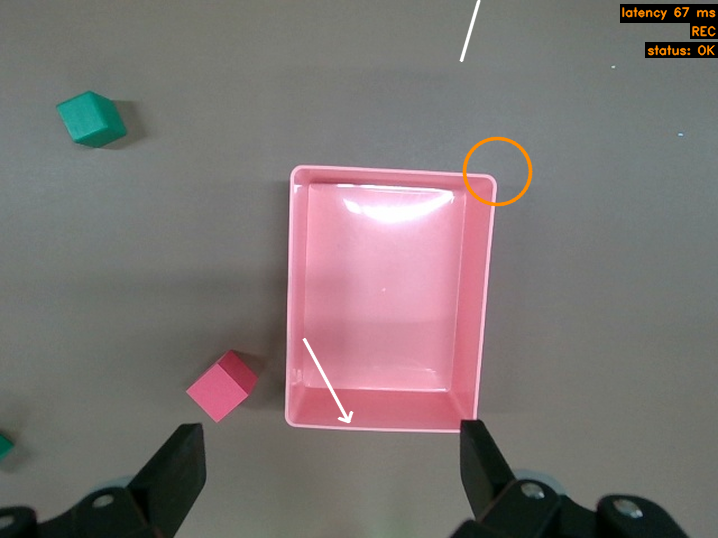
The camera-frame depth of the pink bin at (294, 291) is 54.4 centimetres.
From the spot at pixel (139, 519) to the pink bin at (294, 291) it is 45.2 centimetres.
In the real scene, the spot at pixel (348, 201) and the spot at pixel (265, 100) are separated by 17.5 centimetres, point to point.
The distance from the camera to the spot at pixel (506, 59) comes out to 57.8 centimetres.
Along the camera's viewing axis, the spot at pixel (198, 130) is 58.7 centimetres out.
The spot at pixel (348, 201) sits 60.1 centimetres from the camera.
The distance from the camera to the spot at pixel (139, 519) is 9.5 centimetres.
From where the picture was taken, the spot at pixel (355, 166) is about 59.7 centimetres away.
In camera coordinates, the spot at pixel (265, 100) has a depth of 58.3 centimetres.
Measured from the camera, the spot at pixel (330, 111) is 58.6 centimetres away.
